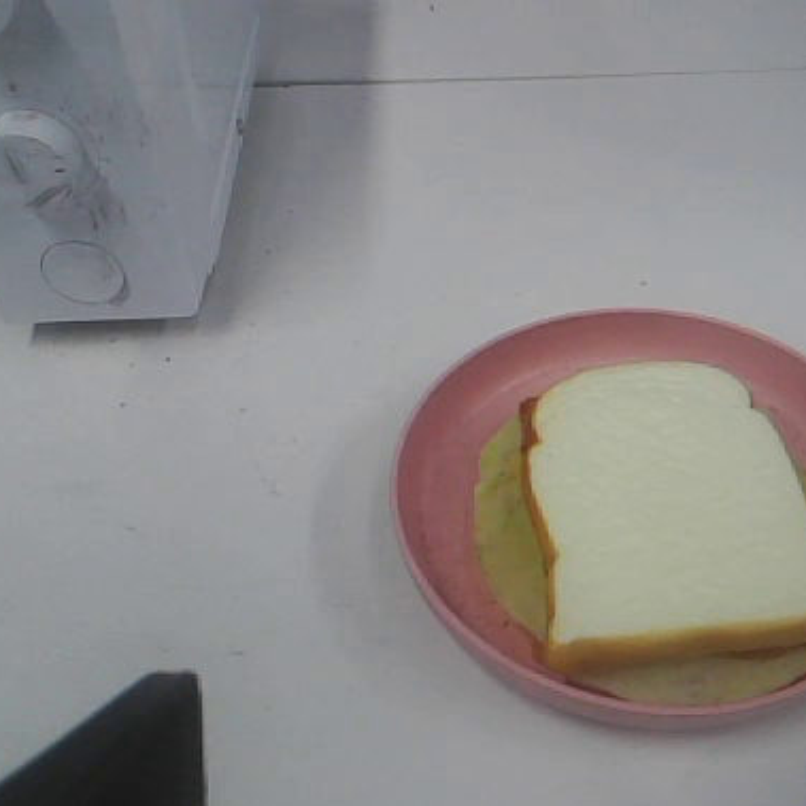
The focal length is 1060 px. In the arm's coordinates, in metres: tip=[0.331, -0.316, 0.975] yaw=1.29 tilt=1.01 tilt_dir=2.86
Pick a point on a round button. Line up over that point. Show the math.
Round button: at (81, 271)
Where the gripper would land: below the picture
Error right in the picture ≈ -0.188 m
Error up in the picture ≈ 0.321 m
Picture right, in the arm's axes = (cos(yaw), sin(yaw)) = (cos(1.29), sin(1.29)) = (0.277, 0.961)
Picture up, in the arm's axes = (-sin(yaw), cos(yaw)) = (-0.961, 0.277)
Move = error right · picture right + error up · picture up = -0.188 · (0.277, 0.961) + 0.321 · (-0.961, 0.277) = (-0.361, -0.092) m
Goal = tip + move = (0.331, -0.316) + (-0.361, -0.092) = (-0.030, -0.408) m
Distance to move = √((-0.361)² + (-0.092)²) = 0.373 m
Lined up before the move (within 0.02 m)? 0.373 ≥ 0.02, so no
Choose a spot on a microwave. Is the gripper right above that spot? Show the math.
Microwave: at (39, 149)
Where the gripper would land: below the picture
Error right in the picture ≈ -0.182 m
Error up in the picture ≈ 0.312 m
Picture right, in the arm's axes = (cos(yaw), sin(yaw)) = (cos(1.29), sin(1.29)) = (0.277, 0.961)
Picture up, in the arm's axes = (-sin(yaw), cos(yaw)) = (-0.961, 0.277)
Move = error right · picture right + error up · picture up = -0.182 · (0.277, 0.961) + 0.312 · (-0.961, 0.277) = (-0.350, -0.088) m
Goal = tip + move = (0.331, -0.316) + (-0.350, -0.088) = (-0.019, -0.404) m
Distance to move = √((-0.350)² + (-0.088)²) = 0.361 m
Lined up (within 0.02 m)? 0.361 ≥ 0.02, so no
